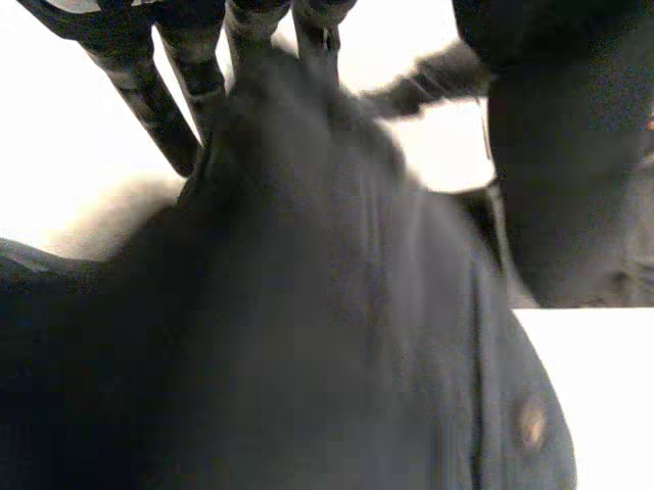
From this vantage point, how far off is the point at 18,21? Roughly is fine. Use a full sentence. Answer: By my estimate, the point at 18,21 is 0.54 m from the camera.
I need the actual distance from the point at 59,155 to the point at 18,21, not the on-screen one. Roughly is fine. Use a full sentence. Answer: The point at 59,155 and the point at 18,21 are 0.18 m apart.
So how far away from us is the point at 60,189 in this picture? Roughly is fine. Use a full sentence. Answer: Seen from the camera, the point at 60,189 lies at a depth of 0.56 m.
